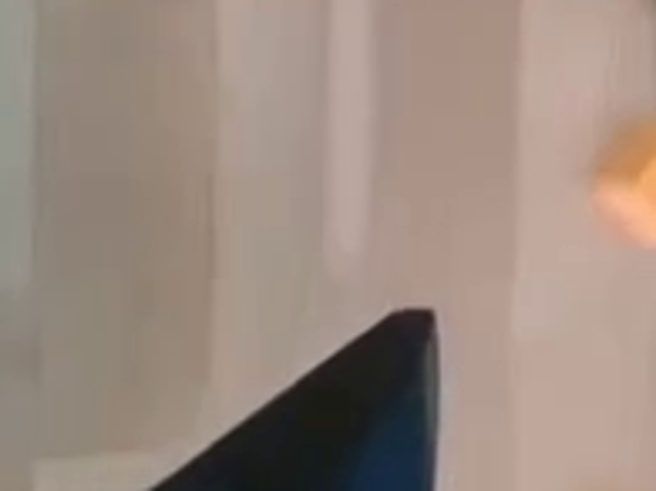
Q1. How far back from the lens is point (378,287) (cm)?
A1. About 33.5 centimetres.

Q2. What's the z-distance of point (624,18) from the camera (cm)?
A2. About 34.5 centimetres.

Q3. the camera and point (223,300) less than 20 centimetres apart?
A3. No.

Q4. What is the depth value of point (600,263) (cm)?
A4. About 35.1 centimetres.

